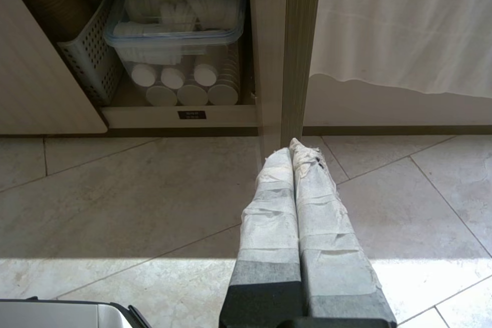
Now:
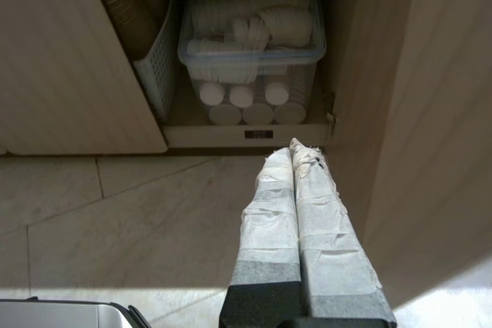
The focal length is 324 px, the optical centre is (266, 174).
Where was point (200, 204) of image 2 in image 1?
[137, 182]
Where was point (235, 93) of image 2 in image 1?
[165, 74]
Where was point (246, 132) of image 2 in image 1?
[180, 113]
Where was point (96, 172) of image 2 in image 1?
[43, 152]
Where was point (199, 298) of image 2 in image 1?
[125, 267]
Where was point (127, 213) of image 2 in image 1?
[67, 190]
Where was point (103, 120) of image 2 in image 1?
[39, 100]
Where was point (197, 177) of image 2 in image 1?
[137, 156]
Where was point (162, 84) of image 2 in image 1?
[100, 67]
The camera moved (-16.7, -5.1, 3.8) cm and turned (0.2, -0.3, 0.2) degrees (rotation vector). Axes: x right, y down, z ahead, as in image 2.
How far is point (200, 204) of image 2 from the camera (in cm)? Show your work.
Match in image 1: (137, 182)
Lens distortion: small
With the camera's turn undone = (137, 182) rotated by (-0.2, 0.3, -0.2) degrees = (139, 184)
Disparity in x = 139 - 200 = -61 px
Pixels from centre = 139 - 266 = -127 px
Depth = (focal length * move right - pixels from centre * move ahead) / disparity = (324 * (-16.7) - (-127) * 3.8) / (-61) = (-5410.8 - (-482.6)) / (-61) = -4928.2 / (-61) = 80.8 cm
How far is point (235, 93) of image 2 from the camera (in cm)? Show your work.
Match in image 1: (165, 74)
Lens distortion: small
With the camera's turn undone = (165, 74) rotated by (-0.2, 0.3, -0.2) degrees = (167, 76)
Disparity in x = 167 - 235 = -68 px
Pixels from centre = 167 - 266 = -99 px
Depth = (focal length * move right - pixels from centre * move ahead) / disparity = (324 * (-16.7) - (-99) * 3.8) / (-68) = (-5410.8 - (-376.2)) / (-68) = -5034.6 / (-68) = 74.0 cm
